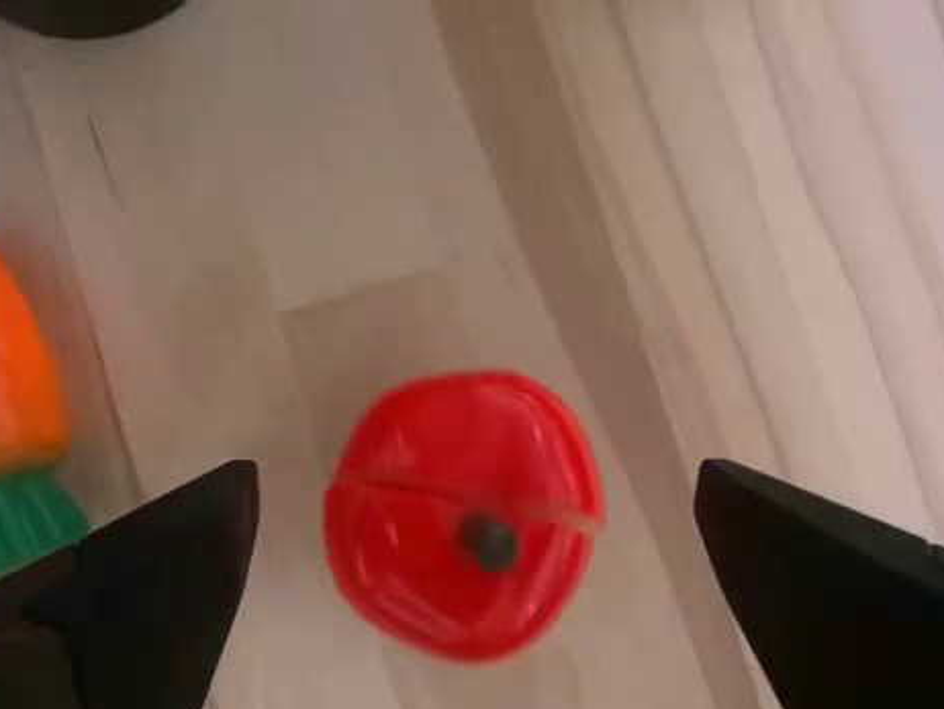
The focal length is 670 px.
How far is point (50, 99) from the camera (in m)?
0.17
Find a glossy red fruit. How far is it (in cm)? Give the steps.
Location: (464, 497)
Edges: (409, 642), (519, 376)
Apparent size = sqrt((519 - 409)^2 + (642 - 376)^2) = 288 px
Actual size ≈ 5.5 cm
Depth = focal length * actual size / apparent size = 670 * 5.5 / 288 = 12.8 cm
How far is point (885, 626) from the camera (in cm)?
7.0
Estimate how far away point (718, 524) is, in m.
0.10
